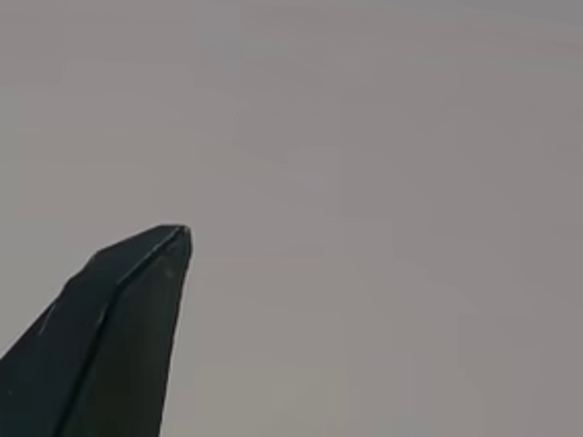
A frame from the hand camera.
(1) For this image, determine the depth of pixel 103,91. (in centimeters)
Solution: 37.9 centimeters
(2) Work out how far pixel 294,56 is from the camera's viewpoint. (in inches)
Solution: 16.5 inches
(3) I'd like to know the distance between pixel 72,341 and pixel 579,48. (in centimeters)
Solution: 40.8 centimeters
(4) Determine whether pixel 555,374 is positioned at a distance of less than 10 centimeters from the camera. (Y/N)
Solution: N
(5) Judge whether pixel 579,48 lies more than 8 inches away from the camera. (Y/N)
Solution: Y
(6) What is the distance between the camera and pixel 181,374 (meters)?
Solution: 0.236 meters
